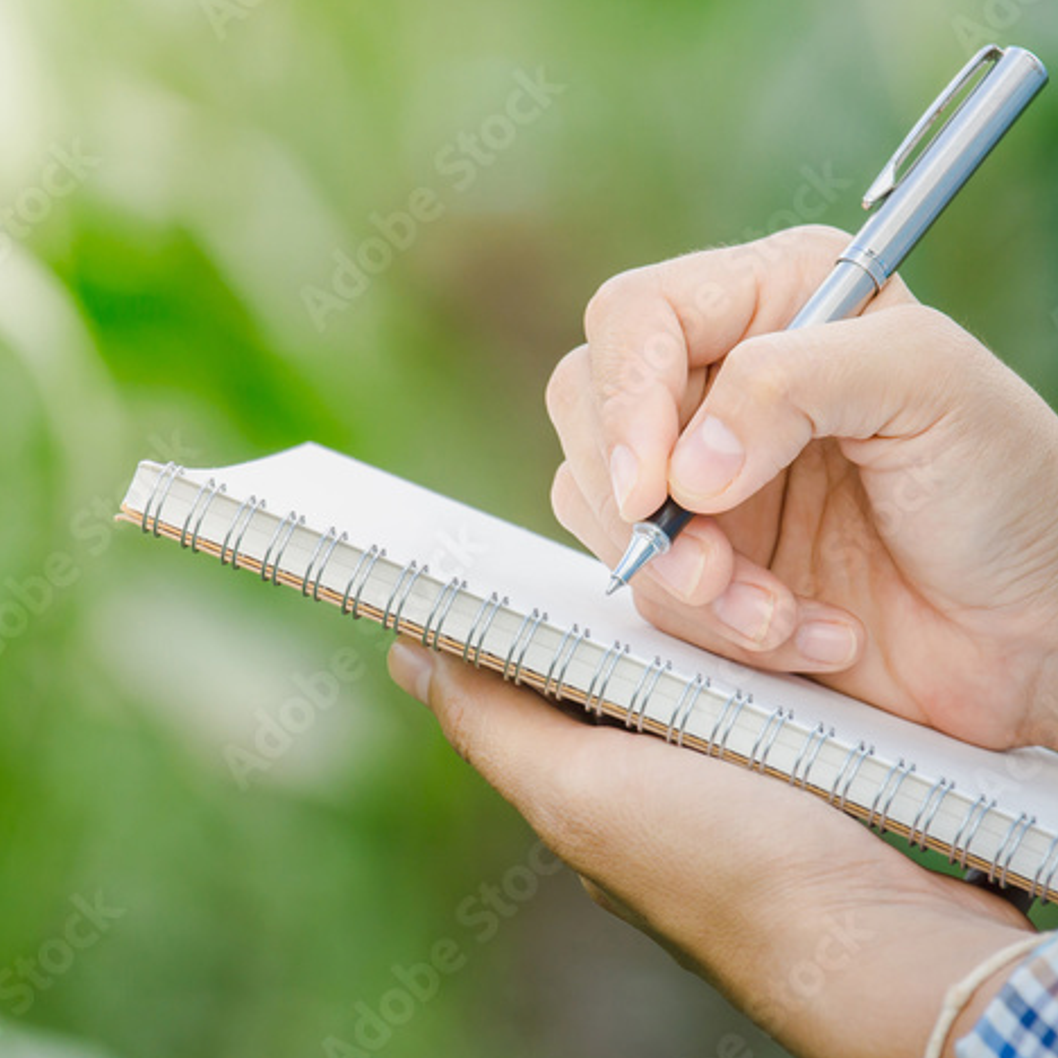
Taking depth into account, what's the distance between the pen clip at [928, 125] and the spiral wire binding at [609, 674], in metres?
0.130 metres

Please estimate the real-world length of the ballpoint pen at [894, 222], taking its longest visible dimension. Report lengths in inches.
5.3 inches

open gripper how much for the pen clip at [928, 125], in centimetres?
0.4 centimetres

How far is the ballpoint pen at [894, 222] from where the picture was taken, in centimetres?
45.0 centimetres

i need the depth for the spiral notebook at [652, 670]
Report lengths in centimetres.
41.2 centimetres

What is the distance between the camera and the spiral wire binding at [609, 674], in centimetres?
41.0 centimetres

